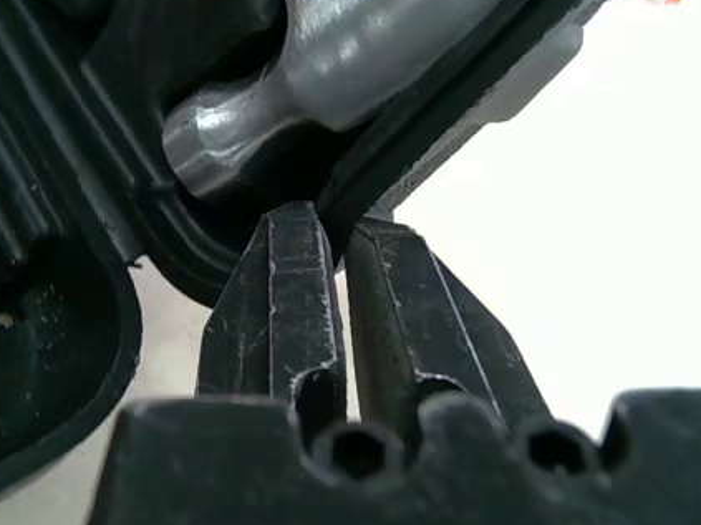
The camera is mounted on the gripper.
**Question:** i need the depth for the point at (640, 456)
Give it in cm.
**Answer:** The camera is 6.1 cm from the point at (640, 456).

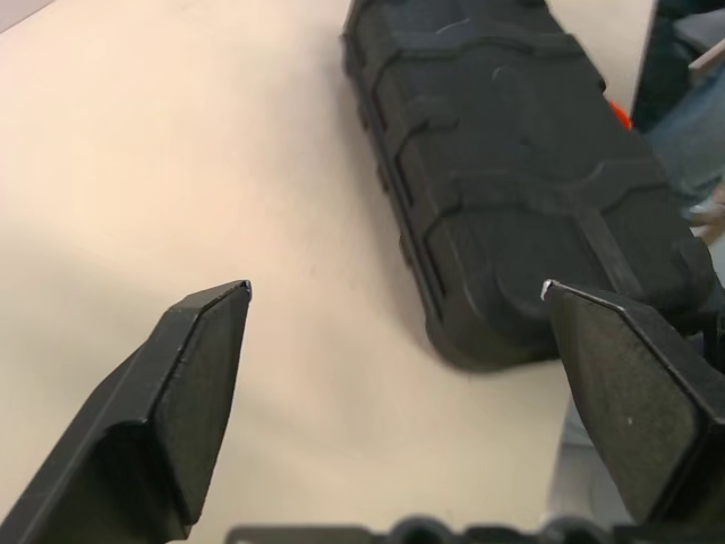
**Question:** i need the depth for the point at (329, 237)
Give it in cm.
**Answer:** The camera is 21.9 cm from the point at (329, 237).

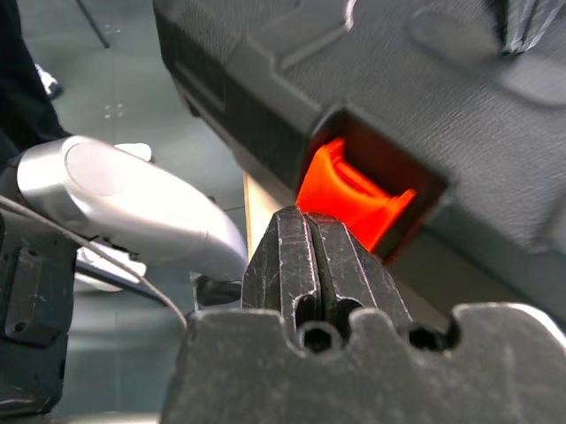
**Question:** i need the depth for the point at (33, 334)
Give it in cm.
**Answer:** The camera is 23.9 cm from the point at (33, 334).

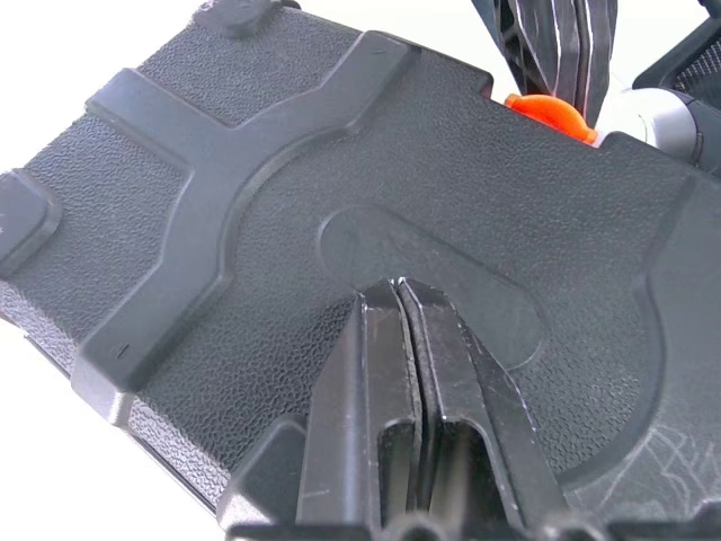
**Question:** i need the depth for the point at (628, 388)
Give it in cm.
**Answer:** The camera is 10.0 cm from the point at (628, 388).

